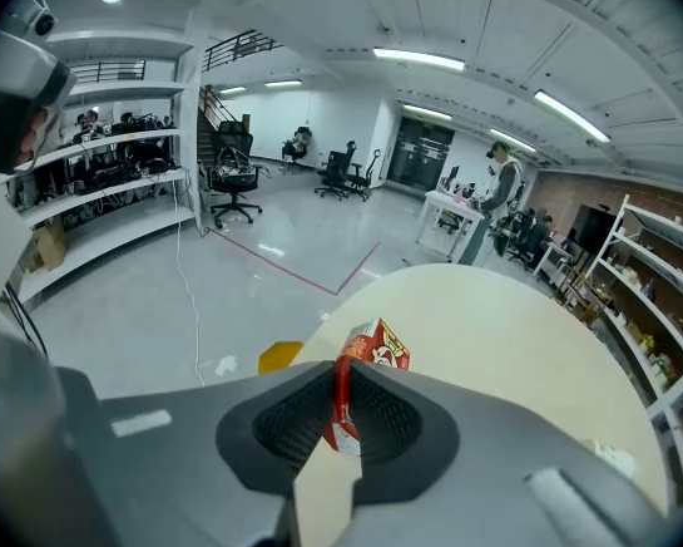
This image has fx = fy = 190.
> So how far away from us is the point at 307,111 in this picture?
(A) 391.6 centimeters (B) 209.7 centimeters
(A) 391.6 centimeters
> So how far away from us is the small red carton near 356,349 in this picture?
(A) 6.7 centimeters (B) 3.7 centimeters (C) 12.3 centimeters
(C) 12.3 centimeters
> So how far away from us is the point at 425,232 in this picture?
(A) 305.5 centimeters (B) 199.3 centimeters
(A) 305.5 centimeters
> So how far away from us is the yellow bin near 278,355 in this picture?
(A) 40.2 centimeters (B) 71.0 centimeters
(B) 71.0 centimeters
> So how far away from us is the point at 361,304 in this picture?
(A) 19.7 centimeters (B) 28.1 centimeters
(B) 28.1 centimeters
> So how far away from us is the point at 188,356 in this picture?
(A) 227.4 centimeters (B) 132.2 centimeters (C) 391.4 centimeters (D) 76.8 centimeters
(D) 76.8 centimeters
